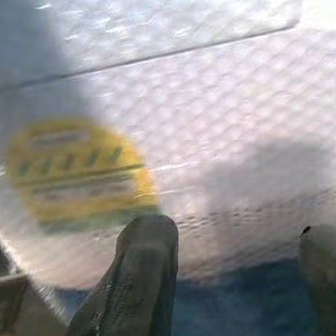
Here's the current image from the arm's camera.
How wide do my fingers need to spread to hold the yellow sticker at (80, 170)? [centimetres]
About 8.0 cm
